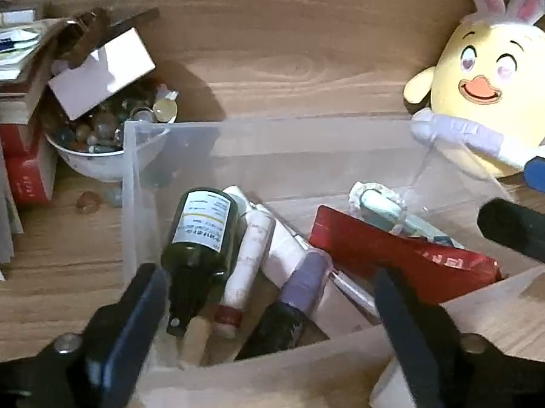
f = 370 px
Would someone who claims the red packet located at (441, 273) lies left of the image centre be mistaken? yes
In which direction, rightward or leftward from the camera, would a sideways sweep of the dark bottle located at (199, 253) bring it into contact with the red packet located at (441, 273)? rightward
